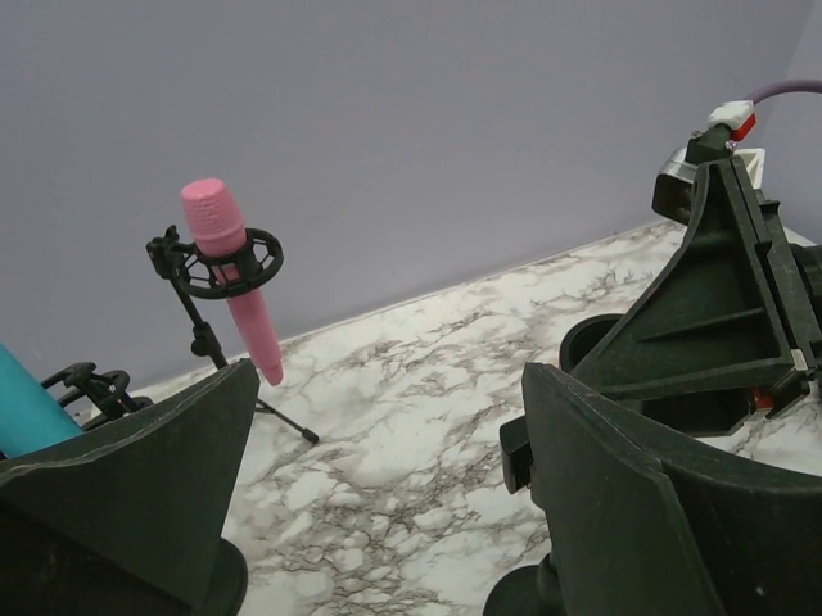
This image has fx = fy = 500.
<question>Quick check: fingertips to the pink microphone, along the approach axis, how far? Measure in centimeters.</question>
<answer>24.6</answer>
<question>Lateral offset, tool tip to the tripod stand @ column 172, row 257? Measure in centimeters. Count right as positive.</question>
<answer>-22.1</answer>
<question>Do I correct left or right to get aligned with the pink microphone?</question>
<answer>left</answer>
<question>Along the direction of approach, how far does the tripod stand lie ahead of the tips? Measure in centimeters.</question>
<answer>26.1</answer>
